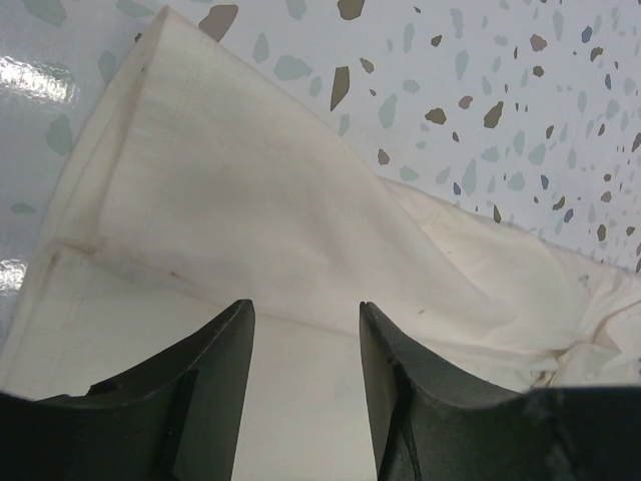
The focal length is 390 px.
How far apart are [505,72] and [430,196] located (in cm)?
11.5

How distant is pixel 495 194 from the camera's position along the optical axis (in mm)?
314

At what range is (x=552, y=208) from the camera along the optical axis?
35.7 centimetres

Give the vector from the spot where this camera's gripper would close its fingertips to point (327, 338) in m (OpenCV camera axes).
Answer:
(0.008, 0.039, 0.113)

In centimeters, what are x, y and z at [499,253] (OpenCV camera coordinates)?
(14.4, 0.8, 32.5)

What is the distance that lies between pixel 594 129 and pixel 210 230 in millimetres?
364

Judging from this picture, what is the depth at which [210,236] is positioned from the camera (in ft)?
0.688

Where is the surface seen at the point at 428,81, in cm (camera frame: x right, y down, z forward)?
(6.7, -10.8, 25.8)

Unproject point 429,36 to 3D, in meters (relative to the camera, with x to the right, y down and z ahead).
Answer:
(0.066, -0.134, 0.251)

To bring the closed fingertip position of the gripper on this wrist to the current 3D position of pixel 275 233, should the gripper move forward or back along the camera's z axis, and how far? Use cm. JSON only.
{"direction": "forward", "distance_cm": 7.9}

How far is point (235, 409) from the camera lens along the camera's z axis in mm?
115

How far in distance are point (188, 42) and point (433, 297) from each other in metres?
0.235

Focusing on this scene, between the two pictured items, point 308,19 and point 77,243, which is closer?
point 77,243

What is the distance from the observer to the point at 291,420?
0.859ft

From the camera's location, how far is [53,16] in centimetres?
15.9

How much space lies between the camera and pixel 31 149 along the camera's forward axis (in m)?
0.164

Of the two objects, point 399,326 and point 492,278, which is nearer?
point 399,326

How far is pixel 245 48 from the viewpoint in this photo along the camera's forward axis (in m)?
0.198

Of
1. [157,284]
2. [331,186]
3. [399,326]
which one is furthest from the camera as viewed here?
[399,326]

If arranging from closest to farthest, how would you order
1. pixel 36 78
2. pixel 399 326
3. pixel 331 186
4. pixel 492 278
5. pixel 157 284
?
pixel 36 78 → pixel 157 284 → pixel 331 186 → pixel 399 326 → pixel 492 278

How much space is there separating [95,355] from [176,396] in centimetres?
15.6

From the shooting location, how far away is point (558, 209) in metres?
0.362

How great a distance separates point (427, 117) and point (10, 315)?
257 mm

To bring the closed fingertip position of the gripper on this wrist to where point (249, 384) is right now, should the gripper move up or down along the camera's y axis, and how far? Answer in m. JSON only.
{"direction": "down", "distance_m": 0.062}

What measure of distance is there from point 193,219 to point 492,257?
0.788 feet

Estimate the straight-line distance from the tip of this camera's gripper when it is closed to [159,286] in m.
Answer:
0.095

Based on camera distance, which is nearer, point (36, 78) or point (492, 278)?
point (36, 78)
